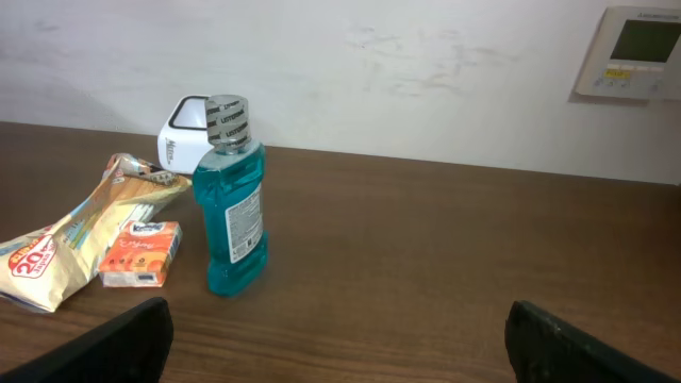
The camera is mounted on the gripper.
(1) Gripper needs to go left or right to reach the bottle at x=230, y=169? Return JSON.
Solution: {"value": "left"}
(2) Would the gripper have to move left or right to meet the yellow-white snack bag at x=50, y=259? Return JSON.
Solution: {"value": "left"}
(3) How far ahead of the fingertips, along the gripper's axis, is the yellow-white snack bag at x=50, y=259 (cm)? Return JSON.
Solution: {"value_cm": 16.3}
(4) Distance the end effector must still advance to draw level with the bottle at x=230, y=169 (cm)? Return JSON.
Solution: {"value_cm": 17.3}
